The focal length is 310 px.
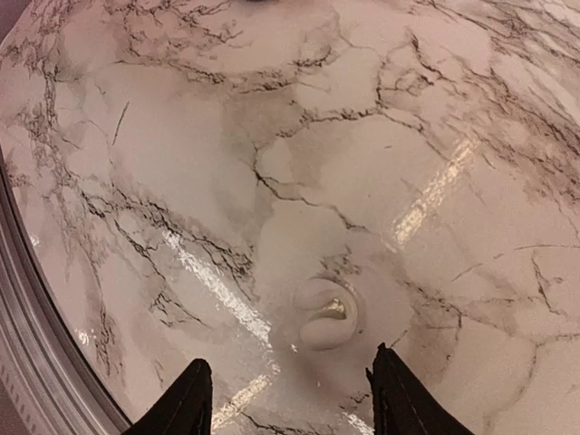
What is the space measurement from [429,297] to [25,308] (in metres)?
0.27

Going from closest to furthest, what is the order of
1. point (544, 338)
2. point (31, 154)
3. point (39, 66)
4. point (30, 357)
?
point (544, 338)
point (30, 357)
point (31, 154)
point (39, 66)

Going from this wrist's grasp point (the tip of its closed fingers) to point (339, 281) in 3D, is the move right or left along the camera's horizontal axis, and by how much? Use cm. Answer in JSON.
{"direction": "right", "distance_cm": 2.1}

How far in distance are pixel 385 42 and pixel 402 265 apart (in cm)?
10.1

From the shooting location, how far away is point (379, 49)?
12.6cm

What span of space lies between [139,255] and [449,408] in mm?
163

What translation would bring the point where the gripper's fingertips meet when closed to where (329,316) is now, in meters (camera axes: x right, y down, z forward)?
(0.017, -0.012, 0.026)

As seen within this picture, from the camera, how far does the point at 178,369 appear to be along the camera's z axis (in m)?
0.14

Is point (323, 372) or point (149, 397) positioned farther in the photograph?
point (149, 397)

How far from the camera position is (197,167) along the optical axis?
0.477ft

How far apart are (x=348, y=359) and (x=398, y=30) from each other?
0.15 meters

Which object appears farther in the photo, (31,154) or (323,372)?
(31,154)

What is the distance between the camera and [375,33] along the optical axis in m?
0.13

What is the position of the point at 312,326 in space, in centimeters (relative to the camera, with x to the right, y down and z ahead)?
(1.2, 4.5, 12.1)

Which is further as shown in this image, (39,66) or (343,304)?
(39,66)

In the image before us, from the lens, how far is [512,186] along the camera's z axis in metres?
0.10

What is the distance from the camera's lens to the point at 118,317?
0.15m

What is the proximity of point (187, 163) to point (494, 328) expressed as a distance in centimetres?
15.6

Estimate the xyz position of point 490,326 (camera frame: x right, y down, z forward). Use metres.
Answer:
(0.082, 0.044, 0.099)

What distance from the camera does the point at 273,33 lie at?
14.4 centimetres

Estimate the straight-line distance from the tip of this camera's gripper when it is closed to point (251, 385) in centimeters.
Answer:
4.2

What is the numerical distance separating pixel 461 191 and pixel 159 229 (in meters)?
0.14

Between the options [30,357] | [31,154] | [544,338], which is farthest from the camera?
[31,154]

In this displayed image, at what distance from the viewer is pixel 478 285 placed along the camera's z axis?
10.3 cm

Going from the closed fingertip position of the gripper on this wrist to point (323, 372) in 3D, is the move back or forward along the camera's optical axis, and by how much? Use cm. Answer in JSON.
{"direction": "forward", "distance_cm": 2.3}

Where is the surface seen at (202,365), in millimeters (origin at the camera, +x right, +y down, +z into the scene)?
(-24, 44, 83)

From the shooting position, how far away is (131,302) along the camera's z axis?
148mm
